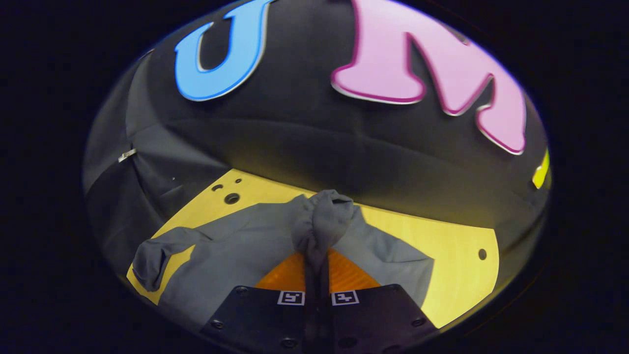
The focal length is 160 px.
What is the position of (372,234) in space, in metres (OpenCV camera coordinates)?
(0.133, 0.143, 0.338)

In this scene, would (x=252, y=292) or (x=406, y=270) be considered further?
(x=406, y=270)

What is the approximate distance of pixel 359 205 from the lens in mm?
429

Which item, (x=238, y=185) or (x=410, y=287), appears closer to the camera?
(x=410, y=287)

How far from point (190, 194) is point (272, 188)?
0.496 meters

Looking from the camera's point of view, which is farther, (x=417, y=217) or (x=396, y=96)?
(x=417, y=217)

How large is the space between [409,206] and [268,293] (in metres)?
0.401

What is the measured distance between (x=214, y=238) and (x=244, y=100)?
14.02 inches

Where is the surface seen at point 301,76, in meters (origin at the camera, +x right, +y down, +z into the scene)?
(-0.021, -0.171, 0.181)

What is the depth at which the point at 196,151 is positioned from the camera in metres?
0.469

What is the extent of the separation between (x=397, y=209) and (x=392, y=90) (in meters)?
0.345

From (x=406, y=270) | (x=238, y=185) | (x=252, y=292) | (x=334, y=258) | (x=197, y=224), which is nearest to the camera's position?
(x=252, y=292)

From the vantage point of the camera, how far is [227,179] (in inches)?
20.79

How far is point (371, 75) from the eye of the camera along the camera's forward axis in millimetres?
151

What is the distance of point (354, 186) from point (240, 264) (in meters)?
0.326

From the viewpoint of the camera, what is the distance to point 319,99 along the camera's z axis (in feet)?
0.680

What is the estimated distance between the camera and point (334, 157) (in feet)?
0.989

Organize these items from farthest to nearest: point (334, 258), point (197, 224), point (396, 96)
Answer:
point (197, 224), point (396, 96), point (334, 258)

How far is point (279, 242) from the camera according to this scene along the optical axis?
1.066 ft

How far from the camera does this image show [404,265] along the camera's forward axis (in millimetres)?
253

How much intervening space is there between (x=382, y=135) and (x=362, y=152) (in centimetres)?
5.3

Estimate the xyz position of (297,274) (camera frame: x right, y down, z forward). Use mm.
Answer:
(-13, 73, 93)

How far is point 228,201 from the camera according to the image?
17.24 inches
